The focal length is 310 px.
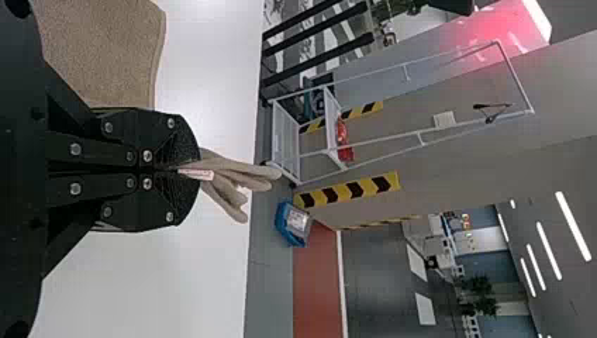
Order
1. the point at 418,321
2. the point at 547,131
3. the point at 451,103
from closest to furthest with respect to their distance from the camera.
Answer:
the point at 547,131 < the point at 451,103 < the point at 418,321

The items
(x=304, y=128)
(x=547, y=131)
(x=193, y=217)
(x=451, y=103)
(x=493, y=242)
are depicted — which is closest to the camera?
(x=193, y=217)

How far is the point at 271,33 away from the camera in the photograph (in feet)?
6.744

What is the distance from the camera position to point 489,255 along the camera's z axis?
40.723 ft

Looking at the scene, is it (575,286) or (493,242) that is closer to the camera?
(575,286)

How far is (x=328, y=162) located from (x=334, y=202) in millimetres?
293

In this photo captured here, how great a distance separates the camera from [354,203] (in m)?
2.306

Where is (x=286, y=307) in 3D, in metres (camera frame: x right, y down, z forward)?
(-0.111, 0.933, 2.030)

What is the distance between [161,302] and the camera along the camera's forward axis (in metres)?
0.329

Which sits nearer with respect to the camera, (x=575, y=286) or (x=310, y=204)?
(x=310, y=204)

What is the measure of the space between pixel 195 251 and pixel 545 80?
7.182 feet

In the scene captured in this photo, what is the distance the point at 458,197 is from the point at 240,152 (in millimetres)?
2145

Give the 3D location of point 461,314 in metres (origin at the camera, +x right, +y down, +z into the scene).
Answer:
(6.377, 5.936, 12.232)

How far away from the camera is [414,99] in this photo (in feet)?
7.164

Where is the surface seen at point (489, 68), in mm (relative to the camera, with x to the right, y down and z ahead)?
(1217, -651, 1982)

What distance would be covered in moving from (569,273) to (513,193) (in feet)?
17.510

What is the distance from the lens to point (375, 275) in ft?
12.741

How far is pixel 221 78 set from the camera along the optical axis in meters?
0.524

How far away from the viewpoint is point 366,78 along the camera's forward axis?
248.8 centimetres

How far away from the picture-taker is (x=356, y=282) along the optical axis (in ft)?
10.703

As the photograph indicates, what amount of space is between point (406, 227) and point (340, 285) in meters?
4.098

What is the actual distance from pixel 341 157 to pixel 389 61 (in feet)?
3.339

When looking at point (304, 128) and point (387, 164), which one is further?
point (304, 128)
